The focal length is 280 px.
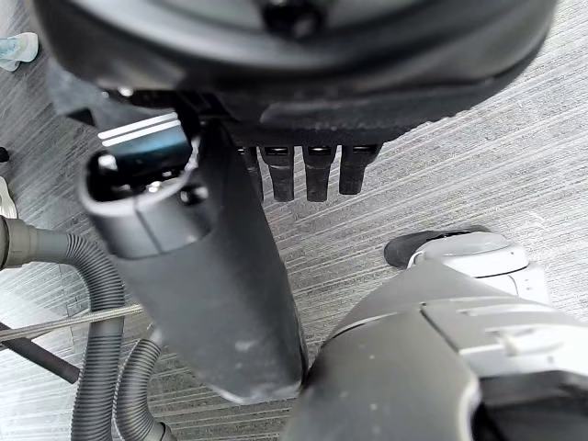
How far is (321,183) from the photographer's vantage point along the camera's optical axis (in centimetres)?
16.3

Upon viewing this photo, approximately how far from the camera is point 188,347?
67 millimetres

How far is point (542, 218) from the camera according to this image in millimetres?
490

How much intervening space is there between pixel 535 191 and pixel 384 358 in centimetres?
58.7

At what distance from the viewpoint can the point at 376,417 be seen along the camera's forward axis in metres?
0.063

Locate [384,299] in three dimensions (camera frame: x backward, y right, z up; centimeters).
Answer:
(-11.1, 3.5, -3.1)

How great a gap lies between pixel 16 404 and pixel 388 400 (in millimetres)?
1668

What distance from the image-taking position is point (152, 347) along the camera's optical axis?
0.447 metres

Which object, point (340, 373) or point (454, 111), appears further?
point (340, 373)

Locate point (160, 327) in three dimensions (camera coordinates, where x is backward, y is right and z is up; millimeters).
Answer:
(-64, -32, -24)

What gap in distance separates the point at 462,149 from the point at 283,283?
58.1 centimetres

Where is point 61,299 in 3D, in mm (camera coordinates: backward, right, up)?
(-920, -791, -253)

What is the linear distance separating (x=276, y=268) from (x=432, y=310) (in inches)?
2.07

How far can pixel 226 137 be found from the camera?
0.208ft

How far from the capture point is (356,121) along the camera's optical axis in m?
0.061

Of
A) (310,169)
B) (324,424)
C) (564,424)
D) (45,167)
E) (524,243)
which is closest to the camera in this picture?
(564,424)

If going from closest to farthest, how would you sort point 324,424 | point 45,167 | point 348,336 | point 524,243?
point 324,424
point 348,336
point 524,243
point 45,167

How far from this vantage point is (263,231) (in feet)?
0.224

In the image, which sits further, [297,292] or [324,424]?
[297,292]

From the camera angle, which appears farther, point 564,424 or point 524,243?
point 524,243

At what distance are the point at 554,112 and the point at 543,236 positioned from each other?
0.724ft

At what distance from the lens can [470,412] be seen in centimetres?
5.2

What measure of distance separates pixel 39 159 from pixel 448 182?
1327 millimetres
